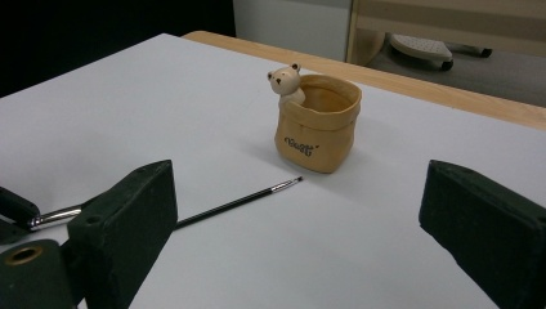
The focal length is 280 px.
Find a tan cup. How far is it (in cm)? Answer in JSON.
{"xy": [316, 128], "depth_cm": 25.3}
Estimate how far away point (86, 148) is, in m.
0.346
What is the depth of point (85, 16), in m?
1.086
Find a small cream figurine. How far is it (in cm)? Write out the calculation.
Position in the image: (285, 80)
Edges: (283, 67), (288, 100)
Size in the image = √((288 - 283)² + (100 - 67)²) = 33 px
Physical size ≈ 2.9 cm
Distance from the camera = focal length · physical size / size in the image = 280 · 2.9 / 33 = 24.6 cm
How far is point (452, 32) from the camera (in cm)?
122.7
